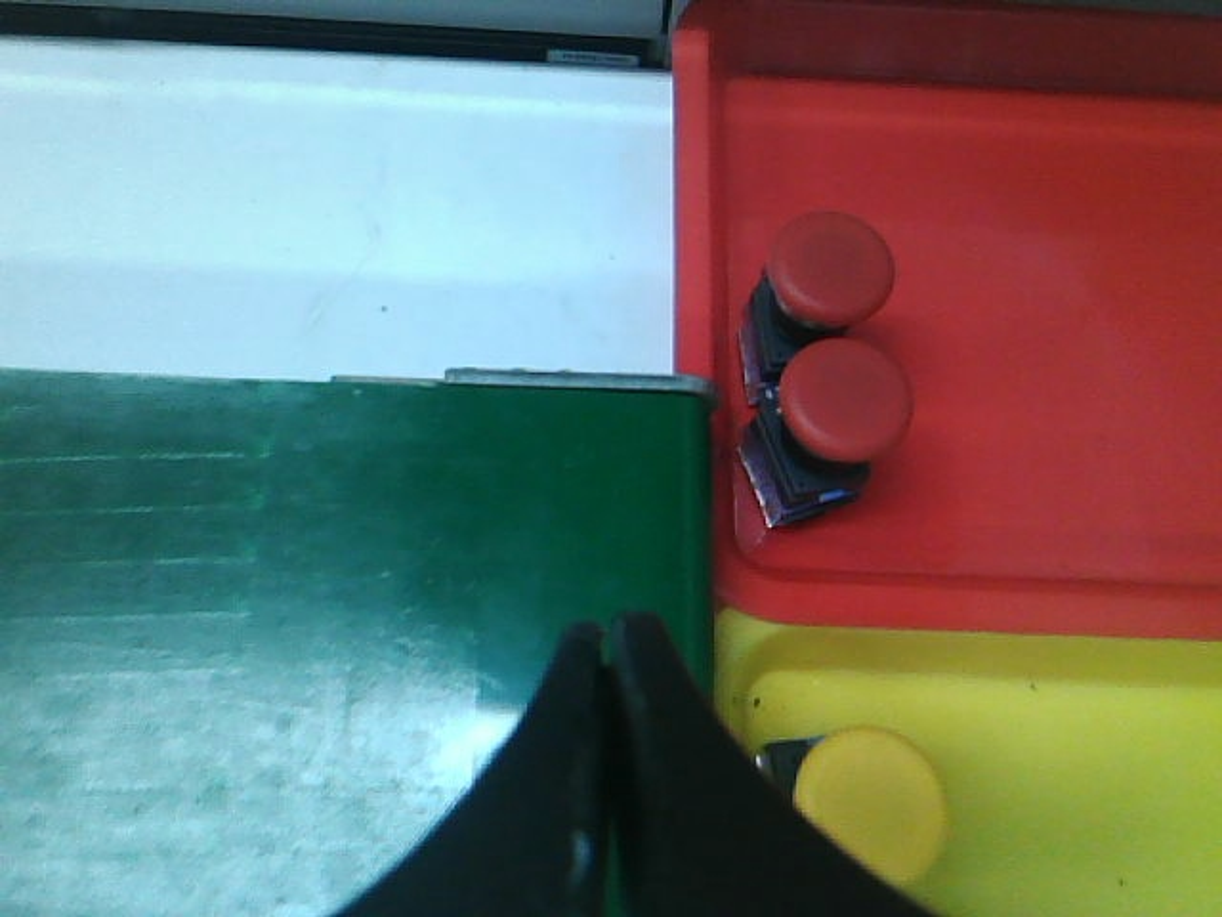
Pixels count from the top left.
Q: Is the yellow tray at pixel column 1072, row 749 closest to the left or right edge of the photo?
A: Right
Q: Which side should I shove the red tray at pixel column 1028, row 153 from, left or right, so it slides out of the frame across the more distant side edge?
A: Right
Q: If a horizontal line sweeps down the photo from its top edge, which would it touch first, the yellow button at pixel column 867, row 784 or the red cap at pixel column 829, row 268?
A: The red cap
